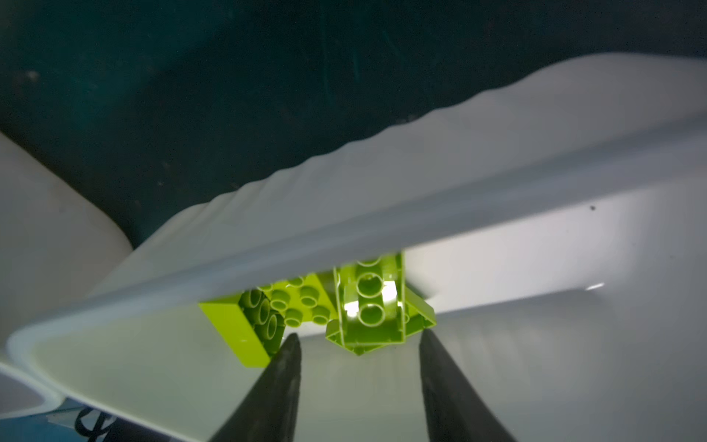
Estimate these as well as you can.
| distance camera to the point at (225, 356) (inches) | 6.0 |
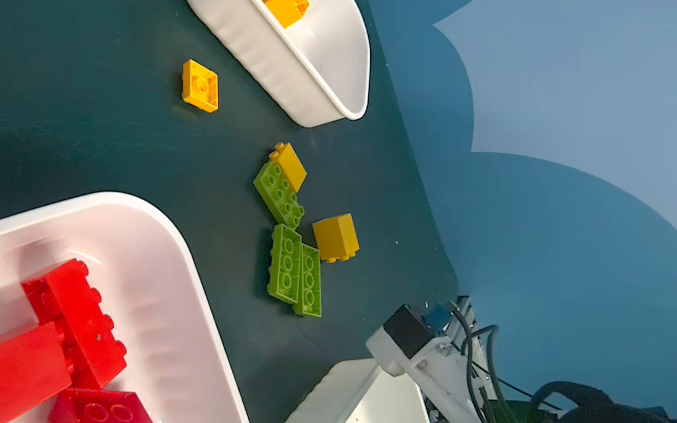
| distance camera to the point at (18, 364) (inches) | 6.5 |
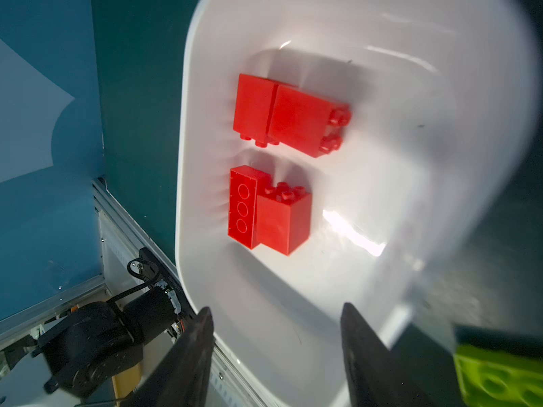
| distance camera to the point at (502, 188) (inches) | 4.7 |
